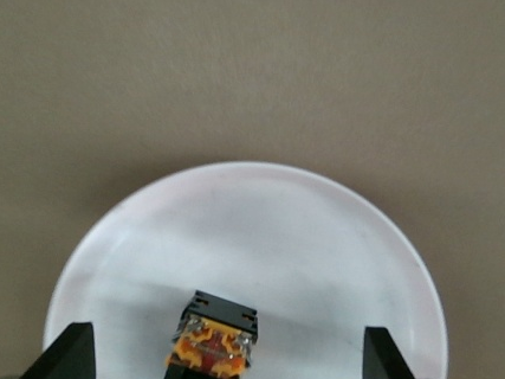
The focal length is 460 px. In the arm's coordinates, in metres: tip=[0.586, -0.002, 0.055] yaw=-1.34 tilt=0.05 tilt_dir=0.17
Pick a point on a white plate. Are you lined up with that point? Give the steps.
White plate: at (274, 238)
Spot straight below the gripper: (239, 287)
Offset right in the picture: about 0.018 m
Offset up in the picture: about 0.024 m
Picture right, in the arm's axes = (cos(yaw), sin(yaw)) = (cos(-1.34), sin(-1.34)) = (0.229, -0.973)
Picture up, in the arm's axes = (-sin(yaw), cos(yaw)) = (0.973, 0.229)
Move = offset right * picture right + offset up * picture up = 0.018 * (0.229, -0.973) + 0.024 * (0.973, 0.229) = (0.027, -0.012) m
Target = tip + move = (0.586, -0.002) + (0.027, -0.012) = (0.613, -0.014) m
Length of the move = sqrt(0.027^2 + (-0.012)^2) = 0.030 m
Lined up (within 0.02 m)? 0.030 >= 0.02, so no
